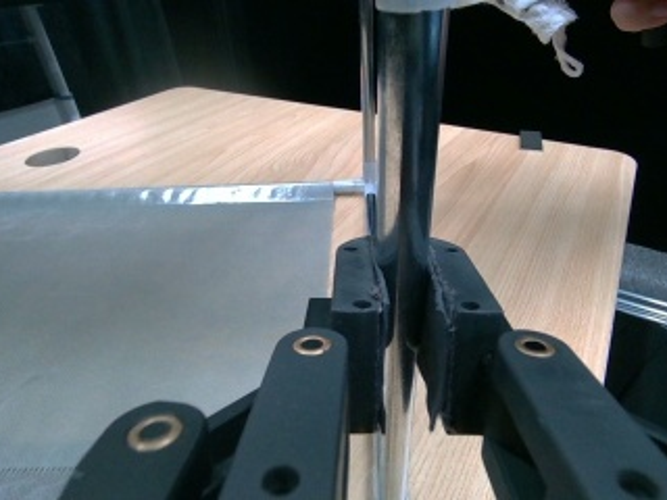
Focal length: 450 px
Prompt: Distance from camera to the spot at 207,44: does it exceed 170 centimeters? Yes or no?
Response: no

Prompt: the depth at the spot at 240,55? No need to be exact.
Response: 141 centimeters

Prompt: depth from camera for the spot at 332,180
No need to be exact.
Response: 39 centimeters

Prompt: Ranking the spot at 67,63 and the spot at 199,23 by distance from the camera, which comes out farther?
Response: the spot at 67,63

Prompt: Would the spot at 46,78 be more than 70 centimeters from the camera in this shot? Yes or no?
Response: yes

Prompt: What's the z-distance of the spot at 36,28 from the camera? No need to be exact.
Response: 145 centimeters

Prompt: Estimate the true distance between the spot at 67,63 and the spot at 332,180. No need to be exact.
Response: 188 centimeters

